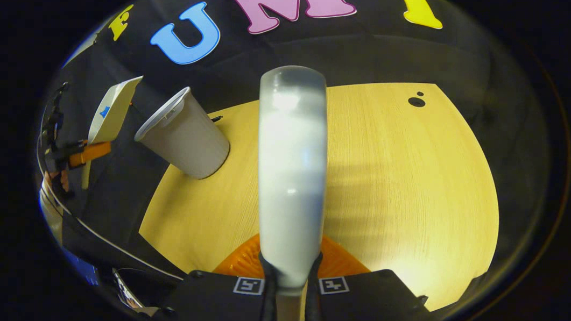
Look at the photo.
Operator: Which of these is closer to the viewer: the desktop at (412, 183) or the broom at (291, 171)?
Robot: Looks like the broom.
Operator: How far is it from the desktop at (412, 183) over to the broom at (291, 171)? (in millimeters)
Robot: They're about 296 millimeters apart.
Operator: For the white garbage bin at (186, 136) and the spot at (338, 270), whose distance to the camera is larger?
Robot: Looks like the white garbage bin at (186, 136).
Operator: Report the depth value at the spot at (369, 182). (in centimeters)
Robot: 30 centimeters or so.
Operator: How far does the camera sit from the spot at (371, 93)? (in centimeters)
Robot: I'd say 46 centimeters.
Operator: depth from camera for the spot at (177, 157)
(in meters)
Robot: Approximately 0.39 meters.
